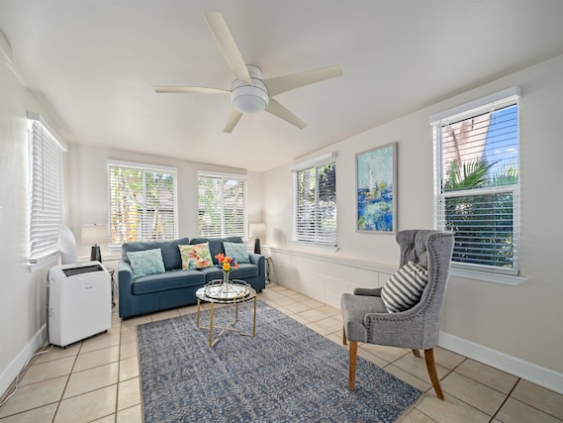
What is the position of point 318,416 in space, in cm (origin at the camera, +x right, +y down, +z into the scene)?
(23, 131, 158)

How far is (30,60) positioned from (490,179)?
12.7 ft

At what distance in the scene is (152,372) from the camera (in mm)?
2030

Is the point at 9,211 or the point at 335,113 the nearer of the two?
the point at 9,211

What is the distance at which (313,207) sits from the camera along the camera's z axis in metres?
4.30

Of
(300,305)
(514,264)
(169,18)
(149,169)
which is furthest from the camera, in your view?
(149,169)

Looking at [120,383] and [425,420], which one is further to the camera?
[120,383]

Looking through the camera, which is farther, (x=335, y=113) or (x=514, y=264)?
(x=335, y=113)

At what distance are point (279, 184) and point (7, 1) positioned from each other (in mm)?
4108

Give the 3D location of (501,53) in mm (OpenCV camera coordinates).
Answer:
(1604, -1150, 1825)

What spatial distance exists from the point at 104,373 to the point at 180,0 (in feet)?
8.97

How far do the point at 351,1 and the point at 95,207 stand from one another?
4.32m

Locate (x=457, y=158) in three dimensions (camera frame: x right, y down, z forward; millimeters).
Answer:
(1723, -523, 2440)

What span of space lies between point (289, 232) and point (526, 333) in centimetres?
343

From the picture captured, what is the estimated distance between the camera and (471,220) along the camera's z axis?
91.6 inches

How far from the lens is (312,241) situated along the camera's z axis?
169 inches

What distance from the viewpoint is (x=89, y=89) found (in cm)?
223

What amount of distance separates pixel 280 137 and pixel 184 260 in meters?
2.42

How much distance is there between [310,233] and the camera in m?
4.37

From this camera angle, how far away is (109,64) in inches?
73.8

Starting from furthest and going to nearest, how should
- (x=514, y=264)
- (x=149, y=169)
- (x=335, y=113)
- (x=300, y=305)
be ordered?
(x=149, y=169) > (x=300, y=305) > (x=335, y=113) > (x=514, y=264)

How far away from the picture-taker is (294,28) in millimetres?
1541

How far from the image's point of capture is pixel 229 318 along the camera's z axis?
315cm
